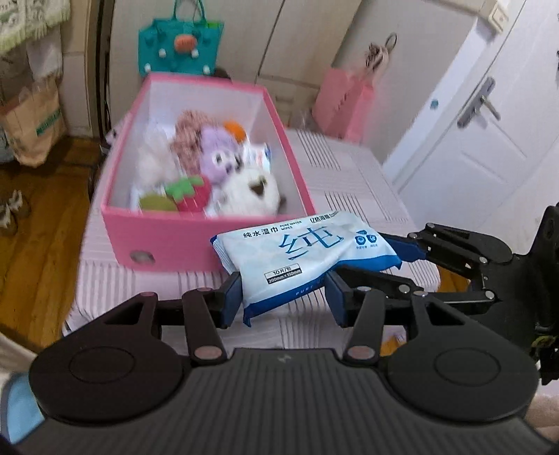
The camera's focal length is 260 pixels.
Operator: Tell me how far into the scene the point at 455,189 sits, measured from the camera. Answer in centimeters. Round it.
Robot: approx. 95cm
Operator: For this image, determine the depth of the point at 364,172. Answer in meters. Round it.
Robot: approx. 0.56m
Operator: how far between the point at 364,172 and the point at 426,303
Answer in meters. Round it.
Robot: approx. 0.51m
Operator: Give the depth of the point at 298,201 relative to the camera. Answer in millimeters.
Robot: approx. 289mm
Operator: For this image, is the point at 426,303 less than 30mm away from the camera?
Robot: no
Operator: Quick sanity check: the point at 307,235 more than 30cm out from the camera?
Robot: no
